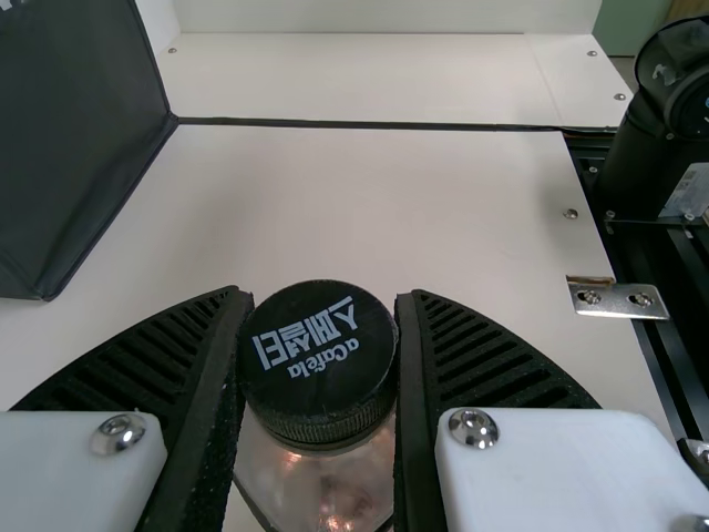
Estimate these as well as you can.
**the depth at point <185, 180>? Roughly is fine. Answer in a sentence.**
Point <185, 180> sits about 18in away.

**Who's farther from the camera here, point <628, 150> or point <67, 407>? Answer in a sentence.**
Point <628, 150> sits farther back.

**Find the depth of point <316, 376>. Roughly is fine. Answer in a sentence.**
Its depth is about 4in.

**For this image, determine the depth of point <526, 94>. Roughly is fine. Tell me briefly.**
Maybe 22in.

